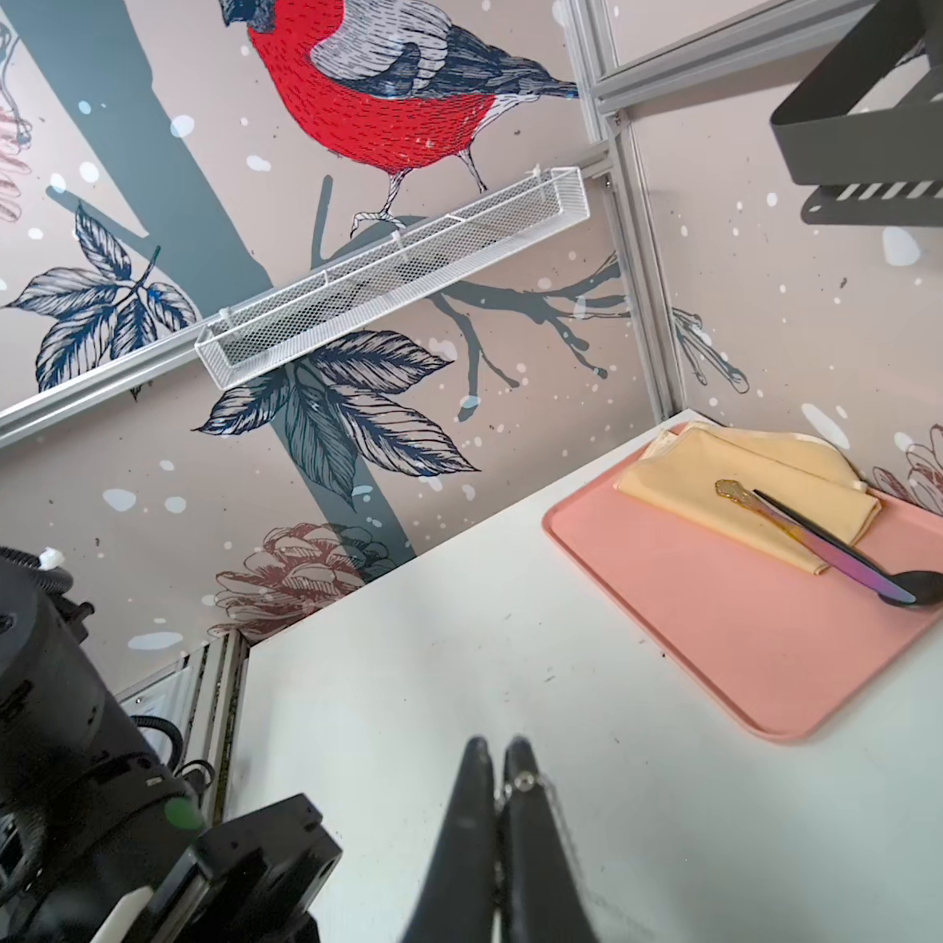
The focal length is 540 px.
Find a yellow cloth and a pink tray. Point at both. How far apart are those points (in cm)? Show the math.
Yellow cloth: pixel (802, 472), depth ≈ 58.7 cm
Pink tray: pixel (781, 638), depth ≈ 46.5 cm
Gap in the image plane ≈ 15.7 cm
Depth gap = 58.7 - 46.5 = 12.2 cm
Total distance = √(gap in the image plane² + depth gap²) = √(15.7² + 12.2²) = 19.9 cm
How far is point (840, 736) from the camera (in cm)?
39.3
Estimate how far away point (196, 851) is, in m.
0.167
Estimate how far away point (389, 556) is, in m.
0.818
